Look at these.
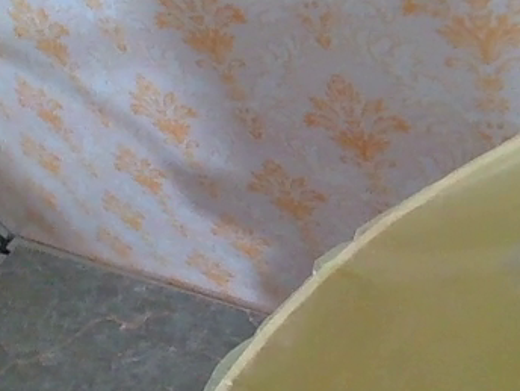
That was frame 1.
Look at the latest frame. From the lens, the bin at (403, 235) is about 13.3 cm away.
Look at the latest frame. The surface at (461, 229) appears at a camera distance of 13.8 cm.
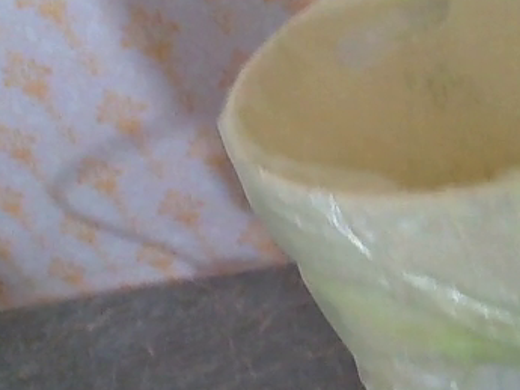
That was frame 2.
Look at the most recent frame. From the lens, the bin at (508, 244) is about 17.6 cm away.
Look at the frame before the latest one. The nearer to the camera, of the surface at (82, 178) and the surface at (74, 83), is the surface at (74, 83).
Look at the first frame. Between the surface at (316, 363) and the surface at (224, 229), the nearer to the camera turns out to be the surface at (316, 363).
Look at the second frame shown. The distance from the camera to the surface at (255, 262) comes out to 68.5 cm.
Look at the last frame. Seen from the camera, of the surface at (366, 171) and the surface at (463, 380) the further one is the surface at (366, 171).
